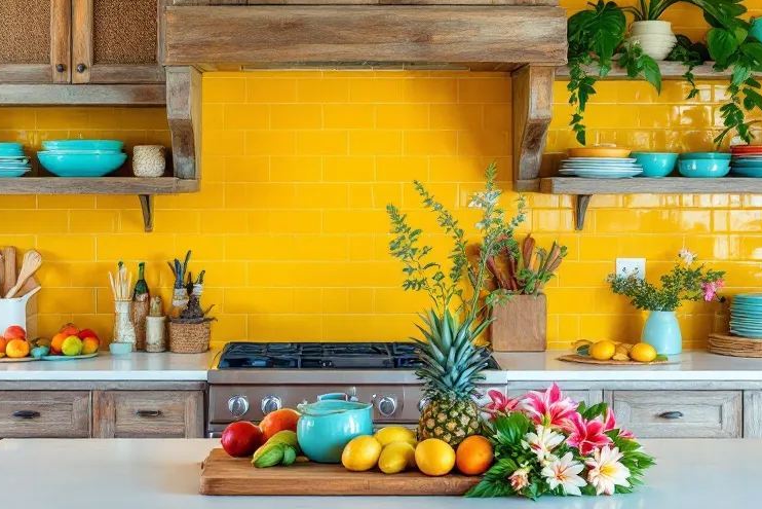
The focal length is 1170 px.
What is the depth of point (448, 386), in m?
2.438
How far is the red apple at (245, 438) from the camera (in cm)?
257.4
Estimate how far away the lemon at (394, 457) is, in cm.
241.6
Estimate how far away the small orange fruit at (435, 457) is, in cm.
236.3
